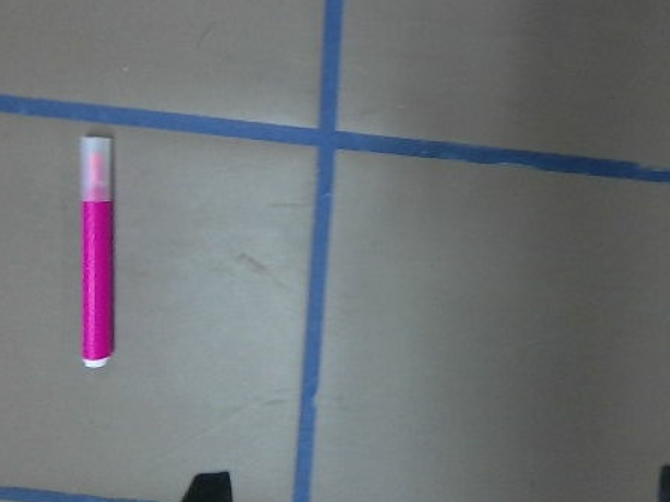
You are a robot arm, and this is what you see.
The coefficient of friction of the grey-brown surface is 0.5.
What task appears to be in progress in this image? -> A gripper may be about to pick up the pink pen, although no contact has been made.
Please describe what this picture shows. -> The picture shows a bright pink marker-like pen with a translucent cap lying on a dull grey-brown surface crossed by blue lines, with small dark tips visible at the bottom and right edges.
Tell me how far into the scene the pen at (96, 256) sits, measured from the camera. [cm] -> ~39.5 cm
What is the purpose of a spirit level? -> A spirit level is used to check whether a surface is truly horizontal or vertical.
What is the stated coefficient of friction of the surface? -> It is 0.5.
